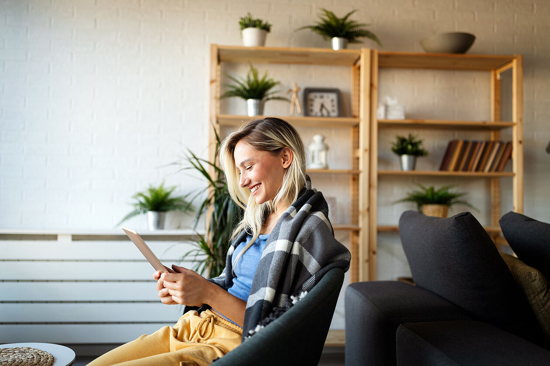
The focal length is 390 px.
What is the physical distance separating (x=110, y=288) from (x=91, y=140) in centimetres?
108

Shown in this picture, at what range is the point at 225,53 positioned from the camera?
273cm

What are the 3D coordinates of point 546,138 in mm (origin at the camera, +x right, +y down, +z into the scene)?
(2147, -353, 3078)

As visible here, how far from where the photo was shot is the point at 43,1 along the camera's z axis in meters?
2.84

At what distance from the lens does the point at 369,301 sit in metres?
1.57

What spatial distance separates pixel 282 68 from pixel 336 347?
2064mm

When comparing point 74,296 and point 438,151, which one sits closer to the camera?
point 74,296

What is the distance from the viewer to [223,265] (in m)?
2.30

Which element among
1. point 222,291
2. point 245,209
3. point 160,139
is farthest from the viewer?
point 160,139

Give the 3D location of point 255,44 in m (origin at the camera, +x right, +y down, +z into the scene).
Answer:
(-0.14, -0.95, 2.68)

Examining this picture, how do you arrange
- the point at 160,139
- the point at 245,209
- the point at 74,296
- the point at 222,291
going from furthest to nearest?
the point at 160,139, the point at 74,296, the point at 245,209, the point at 222,291

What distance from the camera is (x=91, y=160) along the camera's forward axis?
2818 millimetres

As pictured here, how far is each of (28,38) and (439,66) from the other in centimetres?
305

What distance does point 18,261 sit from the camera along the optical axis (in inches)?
96.0

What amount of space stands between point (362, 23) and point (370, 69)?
0.51 meters

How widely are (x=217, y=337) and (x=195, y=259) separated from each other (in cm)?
142

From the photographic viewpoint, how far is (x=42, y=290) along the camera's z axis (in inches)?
95.6

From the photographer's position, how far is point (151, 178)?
2.86 metres

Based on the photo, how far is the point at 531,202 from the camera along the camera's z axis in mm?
3053

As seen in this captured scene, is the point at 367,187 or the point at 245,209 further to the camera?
the point at 367,187

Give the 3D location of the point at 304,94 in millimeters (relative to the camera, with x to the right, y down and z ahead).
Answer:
(218, -665, 2932)

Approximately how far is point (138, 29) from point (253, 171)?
2157 millimetres
